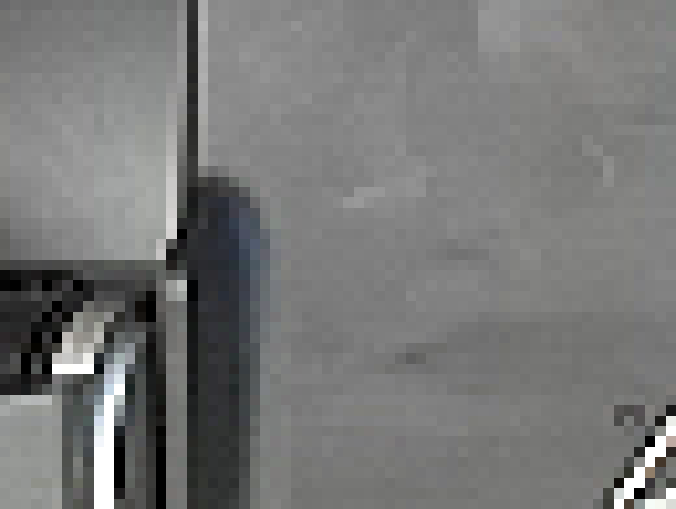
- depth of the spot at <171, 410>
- 36 cm.
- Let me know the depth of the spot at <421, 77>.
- 40 cm.
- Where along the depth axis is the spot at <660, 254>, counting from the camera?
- 38 cm.
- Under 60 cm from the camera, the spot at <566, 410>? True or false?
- True.
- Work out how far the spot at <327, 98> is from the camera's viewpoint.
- 41 cm.
